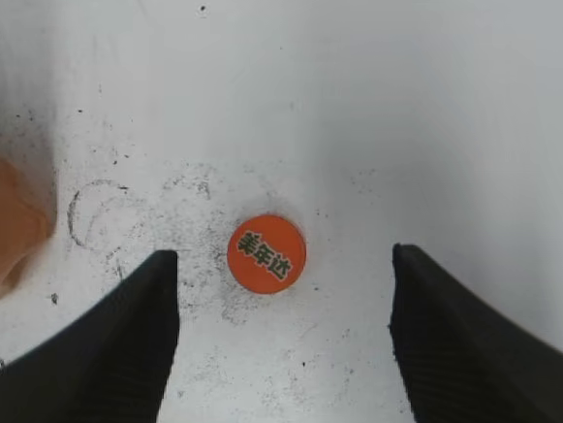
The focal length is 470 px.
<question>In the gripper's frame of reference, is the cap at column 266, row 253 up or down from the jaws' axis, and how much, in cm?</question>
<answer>The gripper should go 2.0 centimetres down.</answer>
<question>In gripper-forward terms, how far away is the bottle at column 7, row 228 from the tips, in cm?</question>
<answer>It's 5.1 centimetres.</answer>
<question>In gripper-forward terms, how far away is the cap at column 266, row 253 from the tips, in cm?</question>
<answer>It's 4.8 centimetres.</answer>
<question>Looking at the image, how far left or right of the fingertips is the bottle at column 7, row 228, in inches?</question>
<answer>3.8 inches left or so.</answer>
